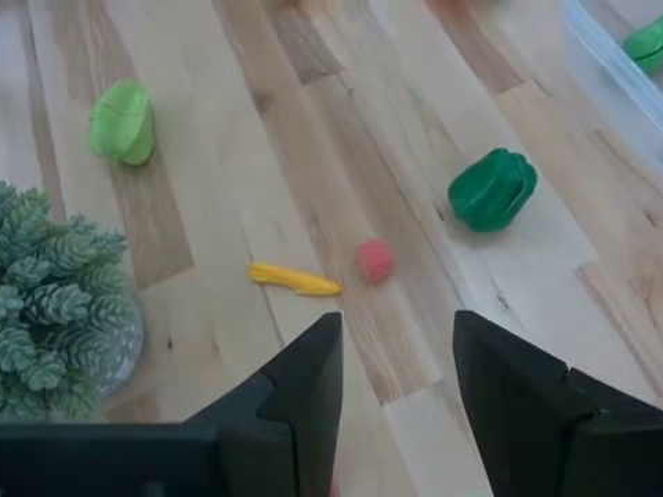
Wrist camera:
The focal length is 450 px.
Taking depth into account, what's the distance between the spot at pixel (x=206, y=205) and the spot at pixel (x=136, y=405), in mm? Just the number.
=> 154
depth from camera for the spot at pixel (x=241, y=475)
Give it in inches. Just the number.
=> 1.6
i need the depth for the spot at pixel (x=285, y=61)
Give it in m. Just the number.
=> 0.400
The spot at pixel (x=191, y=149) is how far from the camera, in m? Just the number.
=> 0.383
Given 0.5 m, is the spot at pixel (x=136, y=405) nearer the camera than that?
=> Yes.
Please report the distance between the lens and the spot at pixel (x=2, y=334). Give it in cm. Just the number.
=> 21.4
